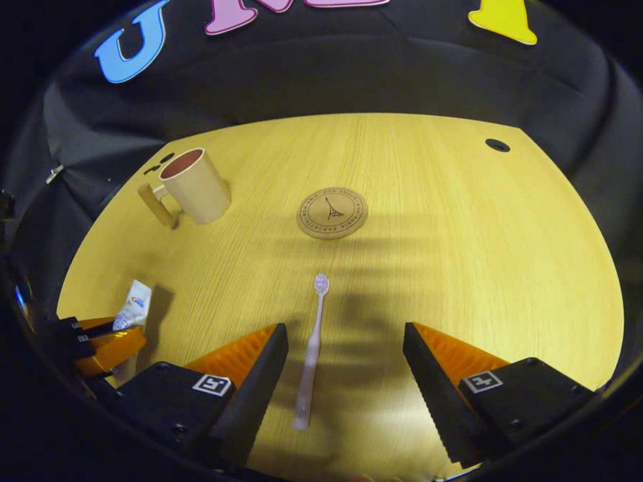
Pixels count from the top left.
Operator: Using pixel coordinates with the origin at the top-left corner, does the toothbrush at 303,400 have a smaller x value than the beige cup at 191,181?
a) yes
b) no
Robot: b
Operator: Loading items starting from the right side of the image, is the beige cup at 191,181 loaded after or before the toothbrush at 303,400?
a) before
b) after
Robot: b
